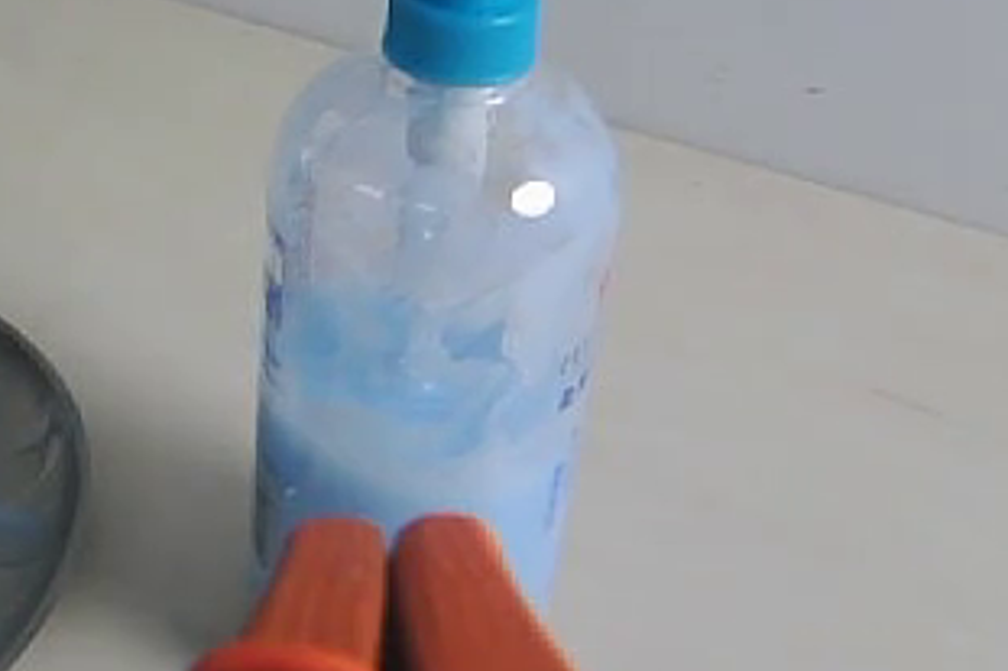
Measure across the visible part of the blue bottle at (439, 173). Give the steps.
Real span ≈ 8.3 cm
Edge pixels: (272, 164), (618, 184)
Apparent span = √((618 − 272)² + (184 − 164)²) = 347 px
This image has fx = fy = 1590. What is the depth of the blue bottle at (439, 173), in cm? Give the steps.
Depth = focal length × real span ÷ apparent span = 1590 × 8.3 ÷ 347 = 38.0 cm
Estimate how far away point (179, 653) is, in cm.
46.9
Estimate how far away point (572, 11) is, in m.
0.733
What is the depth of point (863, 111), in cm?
69.3
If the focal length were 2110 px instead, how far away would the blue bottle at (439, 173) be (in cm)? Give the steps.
Depth = focal length × real span ÷ apparent span = 2110 × 8.3 ÷ 347 = 50.5 cm
